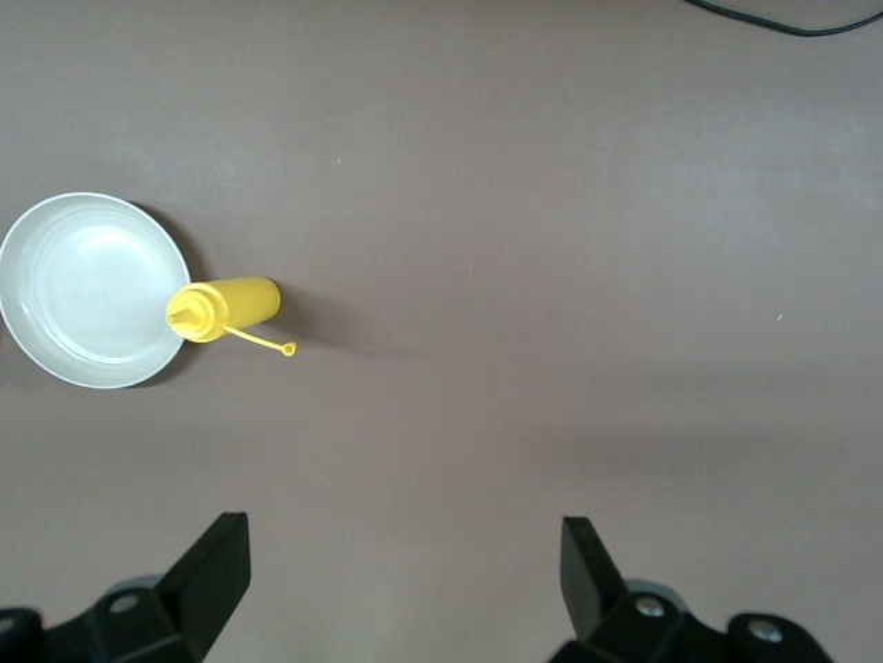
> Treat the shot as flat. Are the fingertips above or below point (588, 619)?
The fingertips appear above point (588, 619) in the shot.
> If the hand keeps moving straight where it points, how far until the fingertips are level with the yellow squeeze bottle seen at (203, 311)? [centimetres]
The yellow squeeze bottle seen at (203, 311): 25.4 centimetres.
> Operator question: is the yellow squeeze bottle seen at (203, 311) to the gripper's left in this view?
yes
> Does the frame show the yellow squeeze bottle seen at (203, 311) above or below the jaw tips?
In the frame, the yellow squeeze bottle seen at (203, 311) is above the jaw tips.
